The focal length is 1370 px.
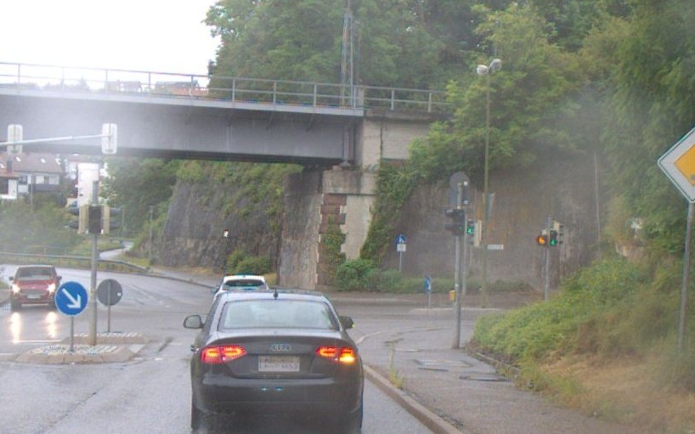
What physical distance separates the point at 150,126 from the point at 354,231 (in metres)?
10.6

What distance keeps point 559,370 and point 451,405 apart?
4049mm

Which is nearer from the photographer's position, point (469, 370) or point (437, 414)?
point (437, 414)

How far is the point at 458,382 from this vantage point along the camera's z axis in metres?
20.0

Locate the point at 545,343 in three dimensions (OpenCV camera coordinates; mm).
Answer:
(3182, 1947, 22239)

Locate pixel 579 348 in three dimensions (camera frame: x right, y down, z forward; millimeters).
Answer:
(3585, 1938, 21316)

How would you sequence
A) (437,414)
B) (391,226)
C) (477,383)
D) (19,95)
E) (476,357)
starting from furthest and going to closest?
(391,226) > (19,95) > (476,357) > (477,383) > (437,414)

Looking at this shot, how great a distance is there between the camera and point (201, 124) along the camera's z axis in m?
63.7

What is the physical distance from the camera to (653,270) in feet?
82.0

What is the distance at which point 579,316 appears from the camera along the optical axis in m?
24.0

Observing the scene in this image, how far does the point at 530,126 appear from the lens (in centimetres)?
5961

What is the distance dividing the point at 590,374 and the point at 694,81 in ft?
13.7

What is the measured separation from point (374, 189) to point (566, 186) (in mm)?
9210

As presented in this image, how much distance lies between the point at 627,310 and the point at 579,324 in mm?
1165

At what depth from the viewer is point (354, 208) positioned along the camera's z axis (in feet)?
212

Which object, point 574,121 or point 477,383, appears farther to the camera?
point 574,121

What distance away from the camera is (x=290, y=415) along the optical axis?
12.8m

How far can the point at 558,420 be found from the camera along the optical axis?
15.1 m

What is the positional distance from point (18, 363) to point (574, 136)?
4050cm

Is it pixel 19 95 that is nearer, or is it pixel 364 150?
pixel 19 95

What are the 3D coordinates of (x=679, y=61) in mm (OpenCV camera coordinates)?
(5025, -2247, 21156)

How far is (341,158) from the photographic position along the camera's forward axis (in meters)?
65.6

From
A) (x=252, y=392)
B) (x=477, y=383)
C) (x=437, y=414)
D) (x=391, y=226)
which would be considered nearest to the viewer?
(x=252, y=392)
